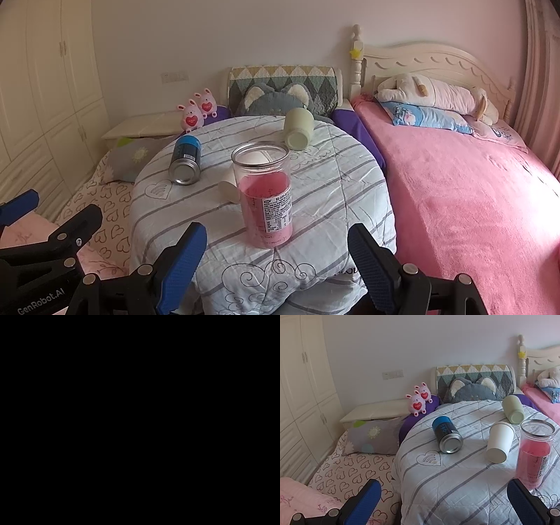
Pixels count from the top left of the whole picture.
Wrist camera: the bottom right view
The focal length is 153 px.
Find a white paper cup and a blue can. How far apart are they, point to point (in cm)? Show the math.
White paper cup: pixel (499, 442), depth ≈ 33.6 cm
Blue can: pixel (446, 434), depth ≈ 37.9 cm
Difference across the image ≈ 12.4 cm
Depth difference = 37.9 - 33.6 = 4.3 cm
Total distance = √(difference across the image² + depth difference²) = √(12.4² + 4.3²) = 13.1 cm
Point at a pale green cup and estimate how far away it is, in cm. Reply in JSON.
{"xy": [514, 409], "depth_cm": 46.6}
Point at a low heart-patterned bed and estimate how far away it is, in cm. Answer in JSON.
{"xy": [348, 471], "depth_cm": 99.0}
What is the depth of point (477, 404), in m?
0.656
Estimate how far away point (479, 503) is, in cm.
26.8
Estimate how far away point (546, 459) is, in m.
0.229
